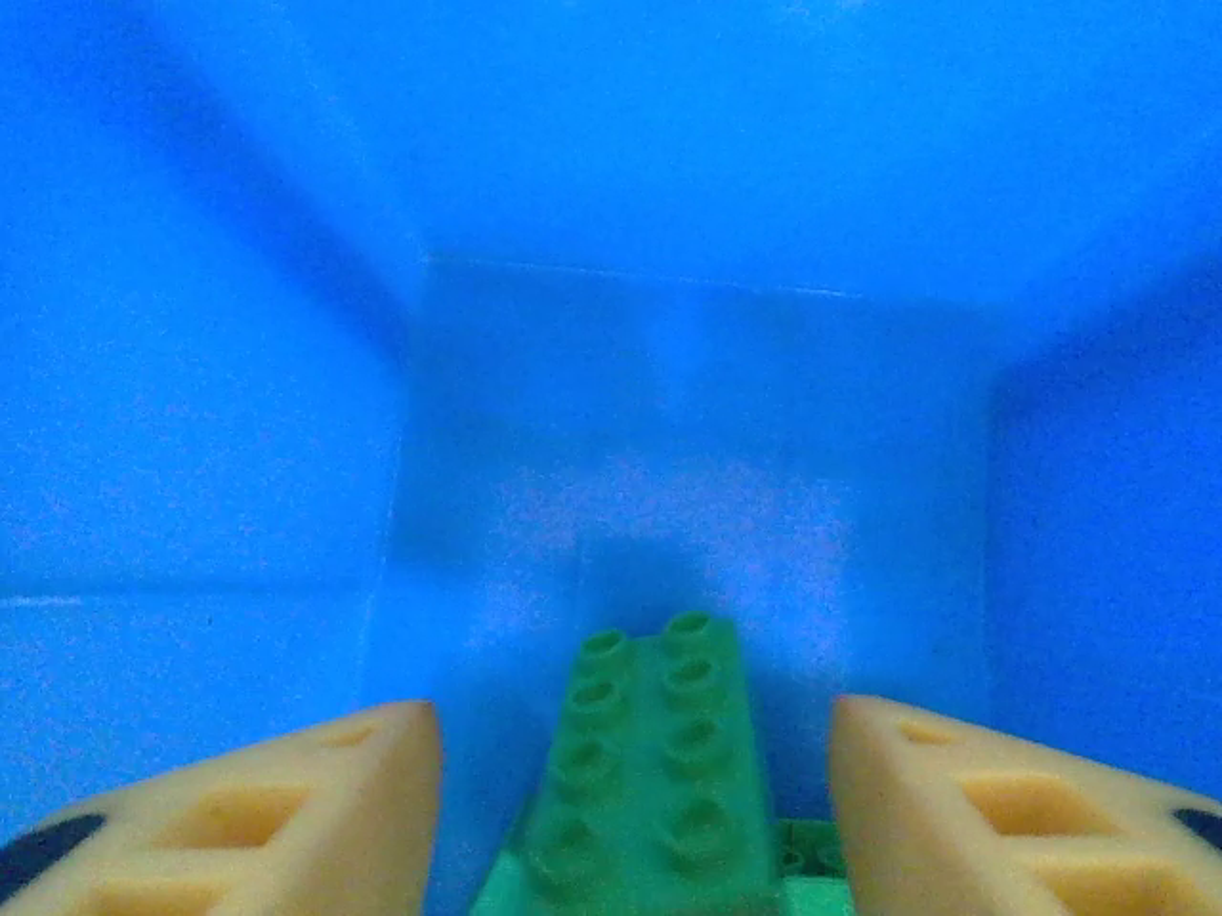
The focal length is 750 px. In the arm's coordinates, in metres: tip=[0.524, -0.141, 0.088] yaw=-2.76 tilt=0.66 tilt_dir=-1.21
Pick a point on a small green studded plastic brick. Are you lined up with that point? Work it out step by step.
Small green studded plastic brick: at (652, 821)
Where the gripper would land if lowered straight down: (630, 737)
Offset right in the picture ≈ 0.002 m
Offset up in the picture ≈ -0.007 m
Picture right, in the arm's axes = (cos(yaw), sin(yaw)) = (cos(-2.76), sin(-2.76)) = (-0.928, -0.372)
Picture up, in the arm's axes = (-sin(yaw), cos(yaw)) = (0.372, -0.928)
Move = offset right · picture right + offset up · picture up = 0.002 · (-0.928, -0.372) + (-0.007) · (0.372, -0.928) = (-0.004, 0.006) m
Target = tip + move = (0.524, -0.141) + (-0.004, 0.006) = (0.520, -0.135) m
Length of the move = √((-0.004)² + 0.006²) = 0.007 m
Lined up (within 0.02 m)? 0.007 < 0.02, so yes
